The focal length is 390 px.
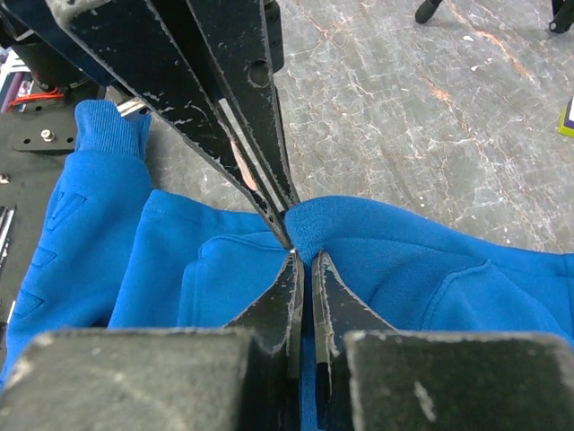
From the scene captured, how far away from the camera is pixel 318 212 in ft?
0.47

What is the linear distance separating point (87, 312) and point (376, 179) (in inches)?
9.79

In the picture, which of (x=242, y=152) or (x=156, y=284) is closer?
(x=242, y=152)

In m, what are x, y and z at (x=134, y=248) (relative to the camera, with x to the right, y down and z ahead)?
(-0.110, 0.024, 0.289)

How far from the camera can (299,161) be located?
364 millimetres

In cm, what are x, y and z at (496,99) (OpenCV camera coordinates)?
(21.7, -12.0, 38.6)

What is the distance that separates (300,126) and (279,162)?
24.1 cm

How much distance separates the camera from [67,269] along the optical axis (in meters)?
0.28

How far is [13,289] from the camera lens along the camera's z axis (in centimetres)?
31.8

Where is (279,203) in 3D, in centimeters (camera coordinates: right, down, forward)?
(-0.3, -0.5, 16.1)

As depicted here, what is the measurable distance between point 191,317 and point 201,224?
0.244 feet

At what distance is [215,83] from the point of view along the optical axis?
0.417 ft

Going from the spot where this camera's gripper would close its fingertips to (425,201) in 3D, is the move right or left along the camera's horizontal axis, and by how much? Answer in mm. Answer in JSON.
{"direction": "right", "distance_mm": 115}

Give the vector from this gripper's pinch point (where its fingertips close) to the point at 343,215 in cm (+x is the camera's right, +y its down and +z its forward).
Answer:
(1.4, -1.7, 0.5)

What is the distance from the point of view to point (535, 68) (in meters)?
0.40

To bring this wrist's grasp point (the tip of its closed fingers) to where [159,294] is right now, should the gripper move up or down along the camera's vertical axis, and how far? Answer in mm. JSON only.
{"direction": "down", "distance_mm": 39}

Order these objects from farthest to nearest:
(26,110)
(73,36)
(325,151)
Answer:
(26,110) > (325,151) > (73,36)

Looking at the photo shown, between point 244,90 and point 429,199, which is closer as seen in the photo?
point 244,90

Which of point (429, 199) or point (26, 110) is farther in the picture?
point (26, 110)

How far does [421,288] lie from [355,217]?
0.09m

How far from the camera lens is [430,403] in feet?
0.10

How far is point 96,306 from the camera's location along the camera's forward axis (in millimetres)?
265

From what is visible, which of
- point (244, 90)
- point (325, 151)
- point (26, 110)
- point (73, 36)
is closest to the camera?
point (73, 36)

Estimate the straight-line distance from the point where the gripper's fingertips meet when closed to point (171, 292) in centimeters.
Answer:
16.8

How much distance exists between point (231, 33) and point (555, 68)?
0.43 m

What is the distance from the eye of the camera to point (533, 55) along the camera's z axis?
41.0 centimetres

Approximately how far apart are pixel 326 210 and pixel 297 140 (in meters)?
0.24
